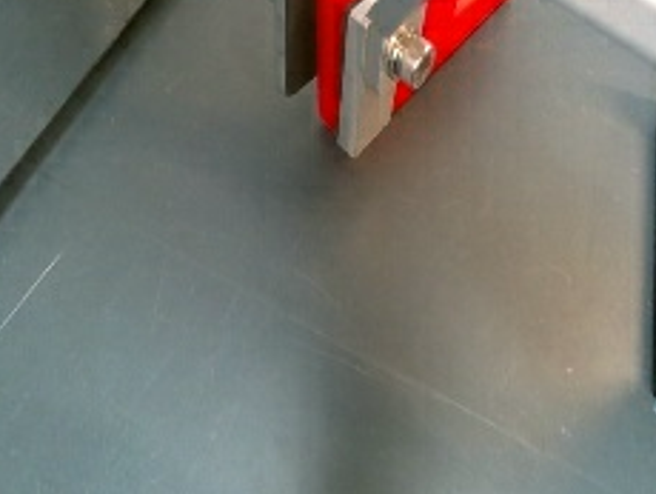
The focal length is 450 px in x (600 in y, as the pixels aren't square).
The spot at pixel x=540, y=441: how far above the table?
0.000 meters

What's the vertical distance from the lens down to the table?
0.130 meters

